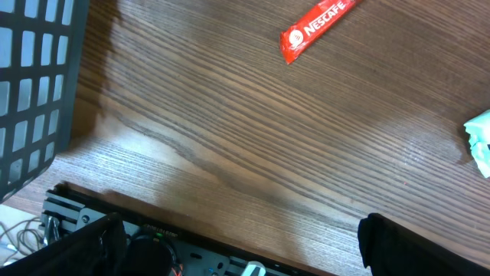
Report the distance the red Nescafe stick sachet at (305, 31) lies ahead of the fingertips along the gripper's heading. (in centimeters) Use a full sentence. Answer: The forward offset of the red Nescafe stick sachet at (305, 31) from the gripper's fingertips along the tool axis is 22.0cm.
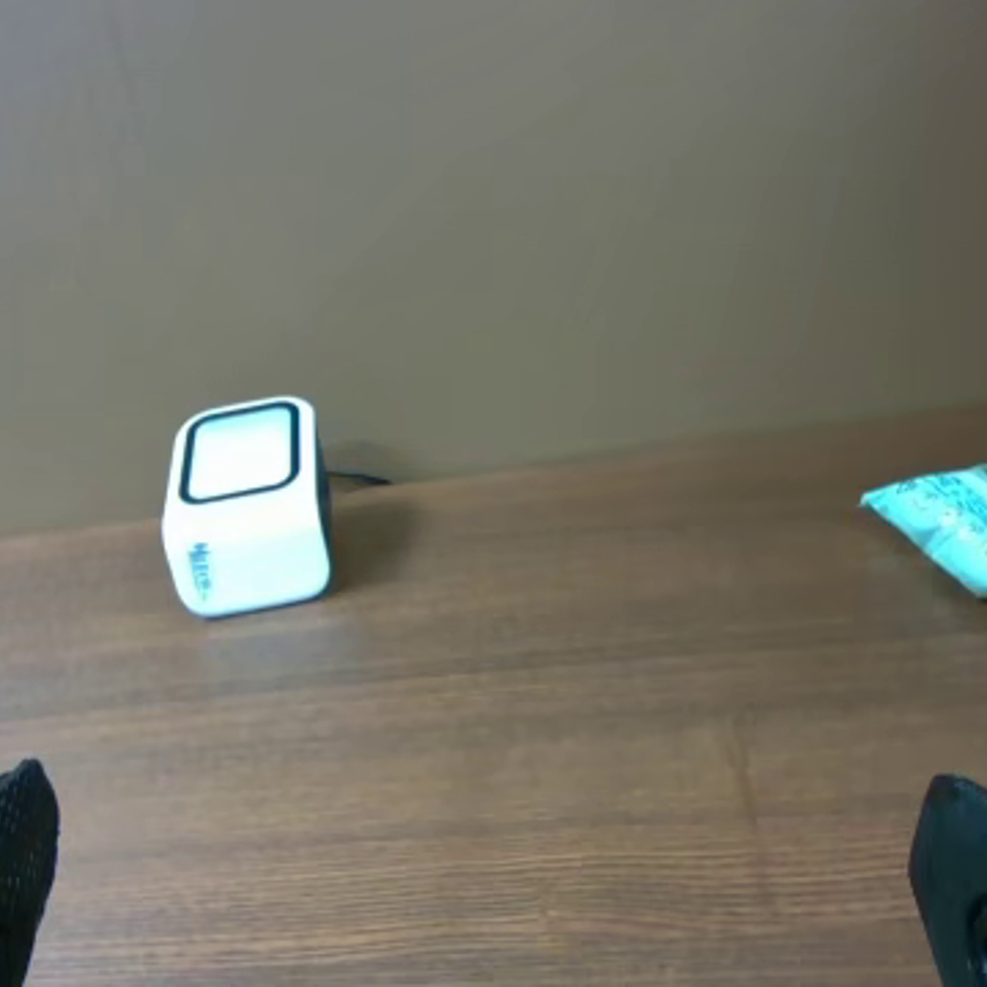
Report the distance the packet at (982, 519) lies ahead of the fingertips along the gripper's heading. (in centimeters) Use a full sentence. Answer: The forward offset of the packet at (982, 519) from the gripper's fingertips along the tool axis is 30.5cm.
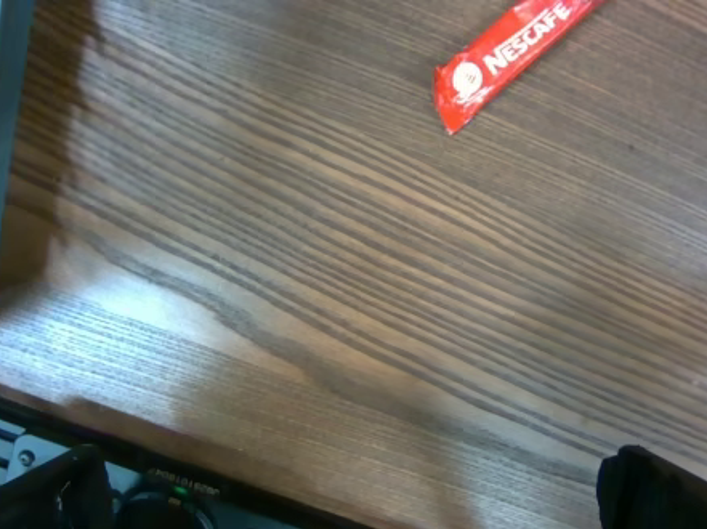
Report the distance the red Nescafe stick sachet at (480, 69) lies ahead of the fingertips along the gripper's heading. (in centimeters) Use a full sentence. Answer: The forward offset of the red Nescafe stick sachet at (480, 69) from the gripper's fingertips along the tool axis is 21.9cm.
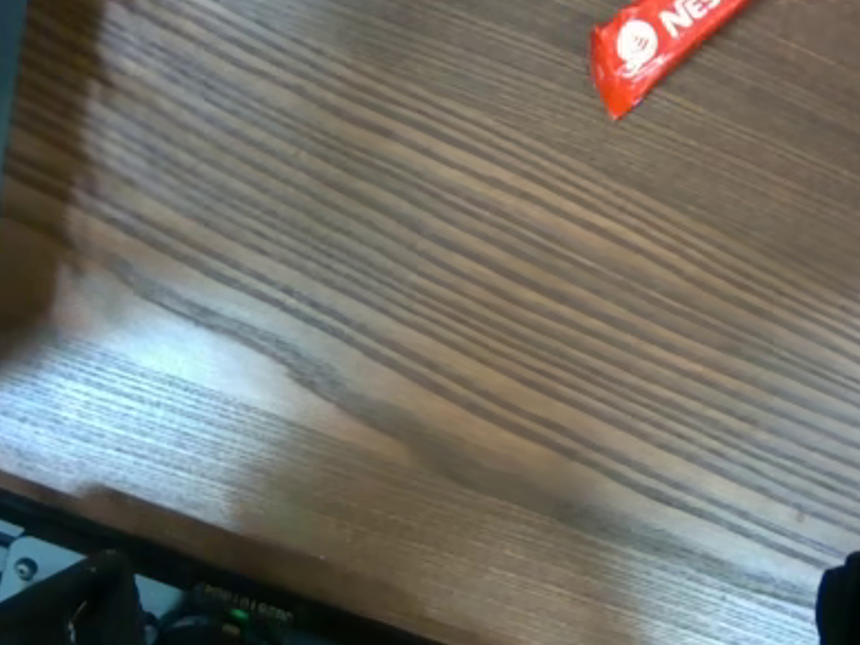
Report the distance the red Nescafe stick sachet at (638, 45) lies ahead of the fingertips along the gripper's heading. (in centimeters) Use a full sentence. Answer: The forward offset of the red Nescafe stick sachet at (638, 45) from the gripper's fingertips along the tool axis is 21.9cm.
